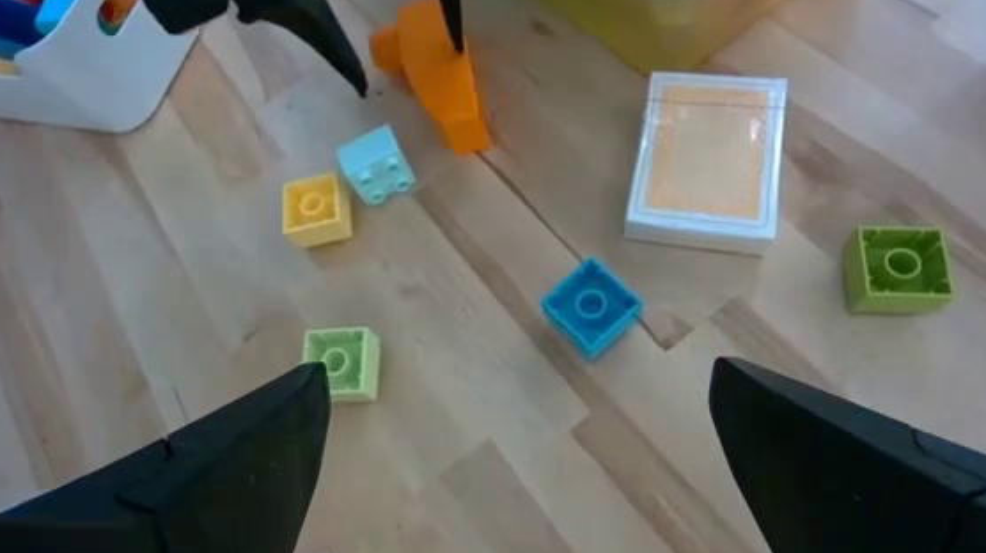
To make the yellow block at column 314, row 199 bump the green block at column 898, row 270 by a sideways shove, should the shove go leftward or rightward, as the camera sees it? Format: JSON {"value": "rightward"}
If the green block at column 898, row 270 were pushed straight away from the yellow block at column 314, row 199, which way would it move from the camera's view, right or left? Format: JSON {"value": "right"}
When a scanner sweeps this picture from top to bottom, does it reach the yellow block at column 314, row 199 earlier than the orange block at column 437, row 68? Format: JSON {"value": "no"}
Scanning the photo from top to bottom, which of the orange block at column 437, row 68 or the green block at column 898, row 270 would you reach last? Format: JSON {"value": "the green block"}
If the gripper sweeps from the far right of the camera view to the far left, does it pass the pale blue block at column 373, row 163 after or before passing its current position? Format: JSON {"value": "after"}
